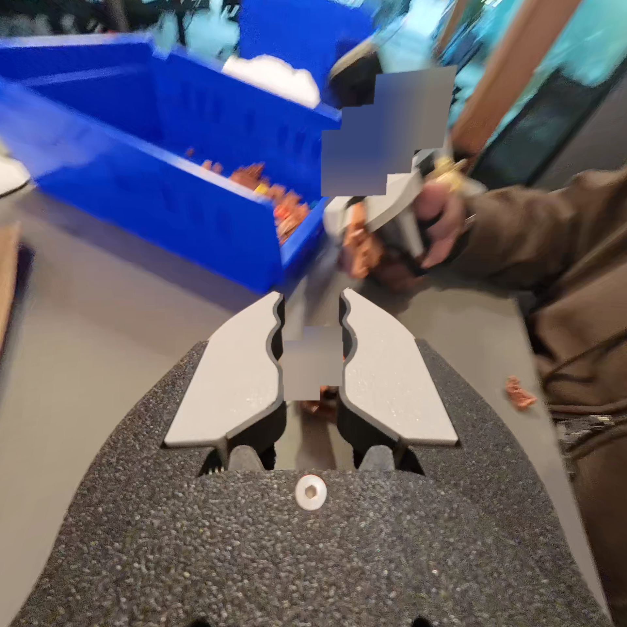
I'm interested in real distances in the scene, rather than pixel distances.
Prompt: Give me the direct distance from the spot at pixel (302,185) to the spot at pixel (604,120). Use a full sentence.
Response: The segment joining the spot at pixel (302,185) and the spot at pixel (604,120) has a length of 758 mm.

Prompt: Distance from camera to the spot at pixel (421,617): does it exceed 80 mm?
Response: No

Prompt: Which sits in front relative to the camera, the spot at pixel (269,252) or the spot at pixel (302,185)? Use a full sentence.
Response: Of the spot at pixel (269,252) and the spot at pixel (302,185), nearest the camera position is the spot at pixel (269,252).

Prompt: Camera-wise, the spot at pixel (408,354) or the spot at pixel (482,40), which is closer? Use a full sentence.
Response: Out of the spot at pixel (408,354) and the spot at pixel (482,40), closest to the camera is the spot at pixel (408,354).

